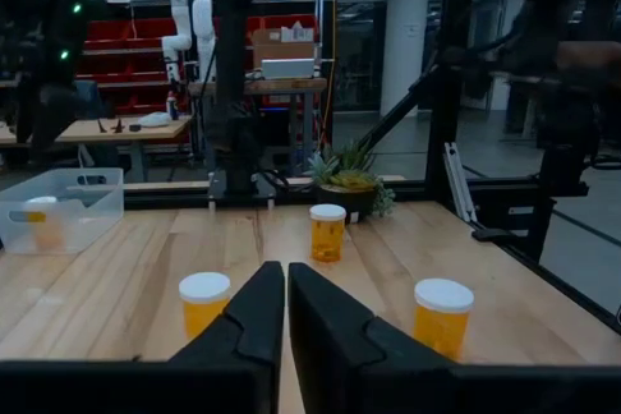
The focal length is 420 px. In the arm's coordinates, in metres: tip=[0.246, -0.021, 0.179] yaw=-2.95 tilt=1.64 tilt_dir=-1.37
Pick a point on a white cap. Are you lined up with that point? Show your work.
White cap: pixel (445, 297)
Spot straight below the gripper: below the picture
Error right in the picture ≈ 0.143 m
Error up in the picture ≈ 0.207 m
Picture right, in the arm's axes = (cos(yaw), sin(yaw)) = (cos(-2.95), sin(-2.95)) = (-0.982, -0.190)
Picture up, in the arm's axes = (-sin(yaw), cos(yaw)) = (0.190, -0.982)
Move = error right × picture right + error up × picture up = 0.143 × (-0.982, -0.190) + 0.207 × (0.190, -0.982) = (-0.101, -0.230) m
Target = tip + move = (0.246, -0.021) + (-0.101, -0.230) = (0.145, -0.251) m
Distance to move = √((-0.101)² + (-0.230)²) = 0.251 m
Lined up (within 0.02 m)? 0.251 ≥ 0.02, so no
